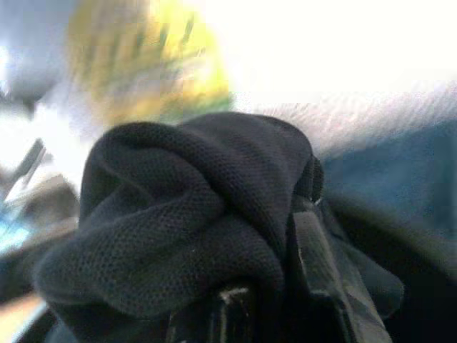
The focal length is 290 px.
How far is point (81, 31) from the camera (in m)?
0.143
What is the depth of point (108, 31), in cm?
14.4
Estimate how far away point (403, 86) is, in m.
0.197
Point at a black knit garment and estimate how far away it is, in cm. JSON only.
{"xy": [186, 201], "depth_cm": 5.7}
